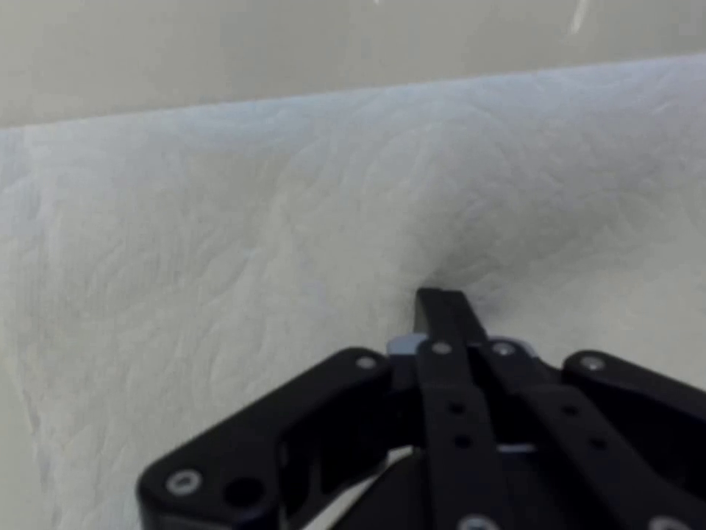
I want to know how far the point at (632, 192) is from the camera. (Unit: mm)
It's about 167 millimeters away.

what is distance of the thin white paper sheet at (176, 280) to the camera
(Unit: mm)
157 millimeters, roughly.

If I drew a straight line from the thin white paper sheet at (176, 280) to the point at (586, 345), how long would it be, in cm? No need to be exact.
Straight line: 13 centimeters.

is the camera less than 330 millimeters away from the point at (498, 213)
Yes.

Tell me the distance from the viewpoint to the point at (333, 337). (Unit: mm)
Roughly 166 millimeters.

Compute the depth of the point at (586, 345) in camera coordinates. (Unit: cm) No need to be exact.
Approximately 18 centimeters.

